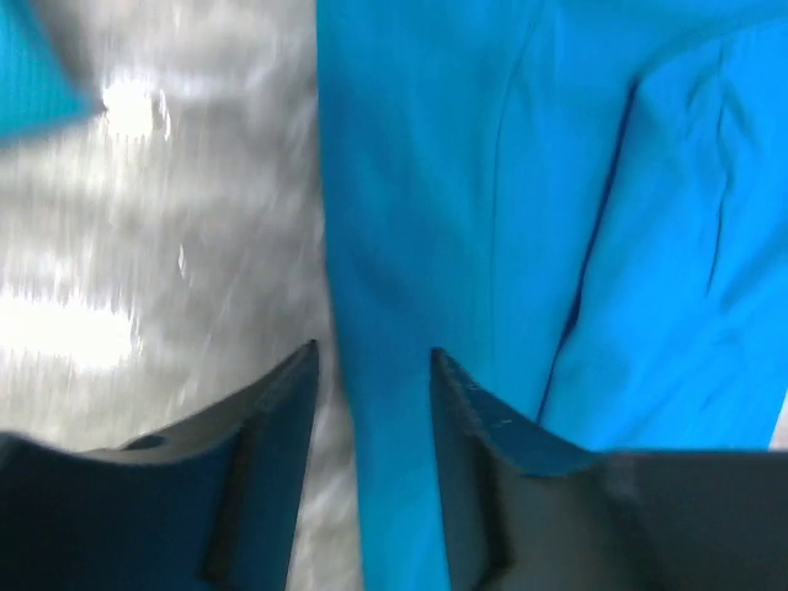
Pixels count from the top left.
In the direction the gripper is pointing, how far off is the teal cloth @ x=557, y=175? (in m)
0.053
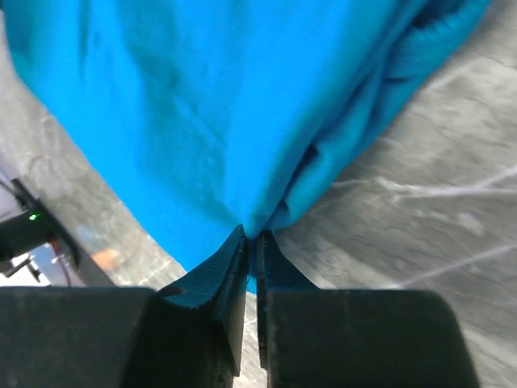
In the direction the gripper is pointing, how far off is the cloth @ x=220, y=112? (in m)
0.032
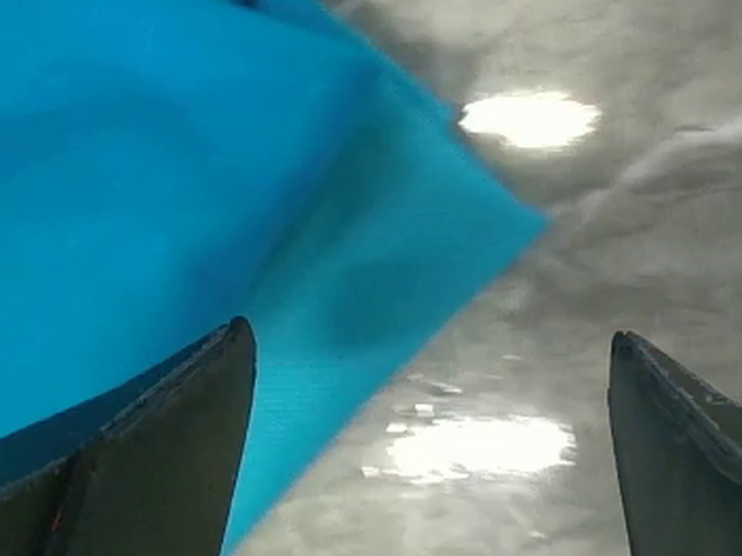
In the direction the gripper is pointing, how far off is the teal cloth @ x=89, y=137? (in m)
0.038
